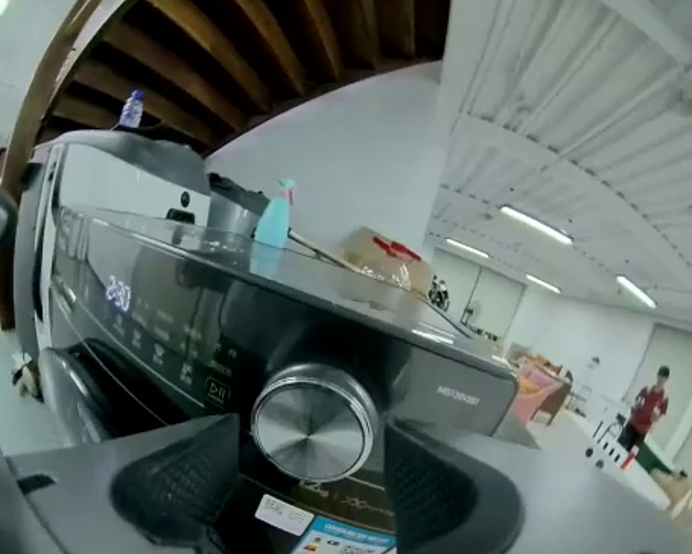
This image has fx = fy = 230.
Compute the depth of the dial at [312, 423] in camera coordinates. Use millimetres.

95 mm

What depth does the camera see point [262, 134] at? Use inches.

62.0 in

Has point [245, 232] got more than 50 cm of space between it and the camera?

Yep

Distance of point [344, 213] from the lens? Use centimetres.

165.3 cm

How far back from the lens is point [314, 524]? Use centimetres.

10.7 cm

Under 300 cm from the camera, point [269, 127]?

Yep

